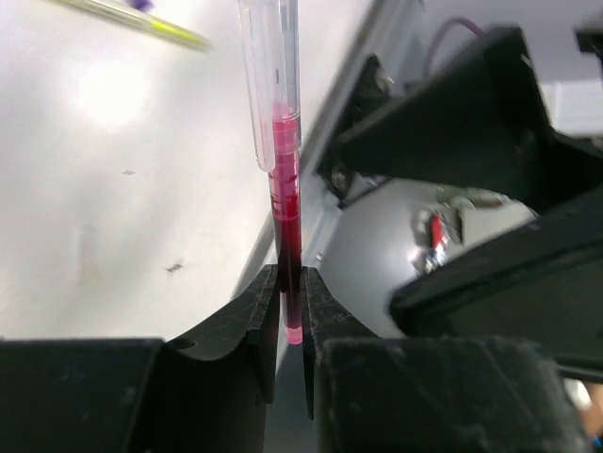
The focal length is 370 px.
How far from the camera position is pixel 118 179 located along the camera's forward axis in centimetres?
24.2

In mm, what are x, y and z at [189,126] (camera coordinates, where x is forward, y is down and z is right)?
(282, -80, -88)

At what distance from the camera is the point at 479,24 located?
1.948 ft

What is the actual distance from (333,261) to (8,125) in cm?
36.0

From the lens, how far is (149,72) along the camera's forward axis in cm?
25.1

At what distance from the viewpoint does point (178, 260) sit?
11.31 inches

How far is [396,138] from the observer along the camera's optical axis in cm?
14.2

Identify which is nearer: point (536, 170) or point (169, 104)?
point (536, 170)

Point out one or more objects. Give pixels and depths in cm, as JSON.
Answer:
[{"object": "red pen", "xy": [285, 209], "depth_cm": 12.1}]

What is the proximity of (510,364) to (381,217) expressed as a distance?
1.843 ft

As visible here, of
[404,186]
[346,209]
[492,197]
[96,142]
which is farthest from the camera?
[492,197]

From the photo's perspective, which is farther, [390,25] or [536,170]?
[390,25]

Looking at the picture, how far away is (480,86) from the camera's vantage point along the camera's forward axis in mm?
135

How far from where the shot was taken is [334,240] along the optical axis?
1.563ft

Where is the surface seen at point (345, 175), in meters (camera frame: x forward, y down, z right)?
(0.467, -0.072, 0.052)

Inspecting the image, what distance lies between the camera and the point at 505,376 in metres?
0.032

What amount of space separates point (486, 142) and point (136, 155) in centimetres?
21.5

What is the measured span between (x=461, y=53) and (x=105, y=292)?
243mm
